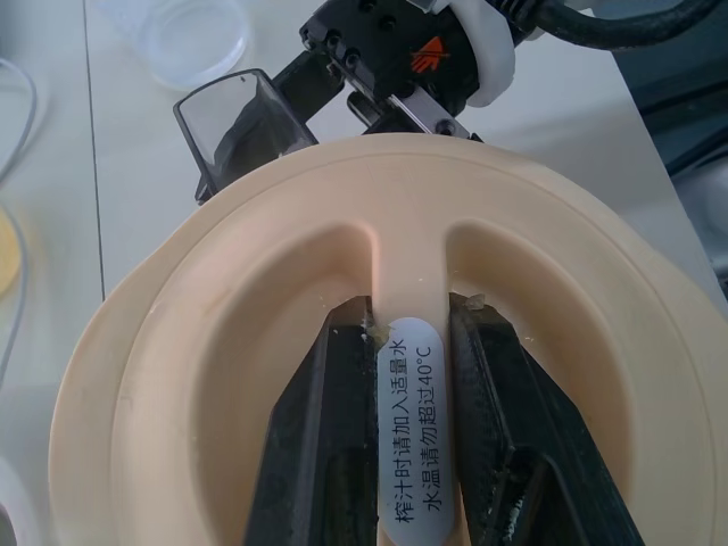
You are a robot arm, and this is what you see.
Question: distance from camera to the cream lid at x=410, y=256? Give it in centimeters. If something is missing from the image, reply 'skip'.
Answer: Depth: 9.8 centimeters.

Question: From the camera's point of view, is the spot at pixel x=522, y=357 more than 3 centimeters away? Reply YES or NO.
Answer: YES

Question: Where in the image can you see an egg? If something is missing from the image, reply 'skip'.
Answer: skip

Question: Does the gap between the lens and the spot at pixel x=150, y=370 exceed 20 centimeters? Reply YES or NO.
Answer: NO

